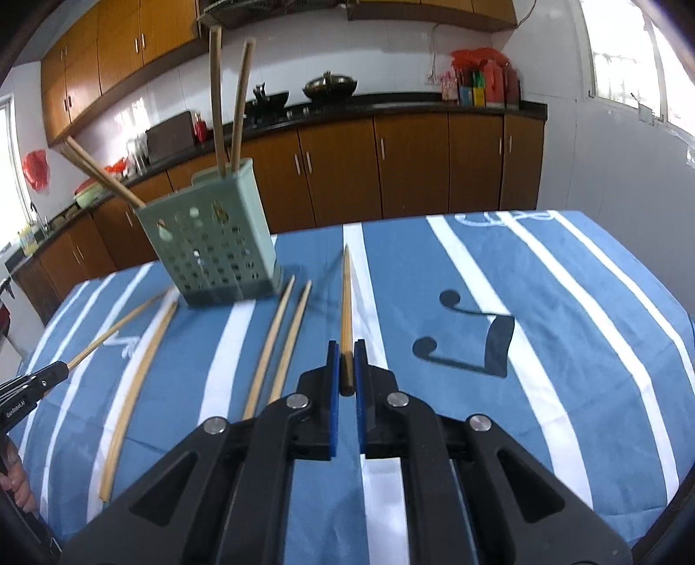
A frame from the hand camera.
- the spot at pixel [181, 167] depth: 111.8 cm.
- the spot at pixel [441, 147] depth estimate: 123.3 cm.
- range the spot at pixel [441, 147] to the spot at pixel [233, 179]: 135.6 cm.
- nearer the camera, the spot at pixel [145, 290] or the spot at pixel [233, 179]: The spot at pixel [233, 179].
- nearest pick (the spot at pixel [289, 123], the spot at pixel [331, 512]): The spot at pixel [331, 512].
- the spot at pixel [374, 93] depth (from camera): 147.2 cm.
